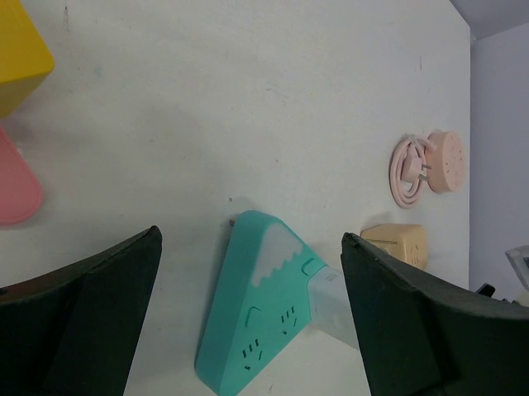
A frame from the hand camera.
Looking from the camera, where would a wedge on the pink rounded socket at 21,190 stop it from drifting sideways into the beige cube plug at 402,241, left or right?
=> Right.
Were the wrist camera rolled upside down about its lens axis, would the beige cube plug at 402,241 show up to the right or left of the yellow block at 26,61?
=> Left.
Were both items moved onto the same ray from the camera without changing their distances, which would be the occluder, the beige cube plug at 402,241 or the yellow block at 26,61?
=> The yellow block.
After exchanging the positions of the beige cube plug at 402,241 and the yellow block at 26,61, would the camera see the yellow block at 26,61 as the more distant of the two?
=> Yes.
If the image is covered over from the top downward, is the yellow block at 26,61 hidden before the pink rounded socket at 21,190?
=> Yes.
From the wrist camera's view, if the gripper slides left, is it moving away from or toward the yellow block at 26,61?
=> Toward.
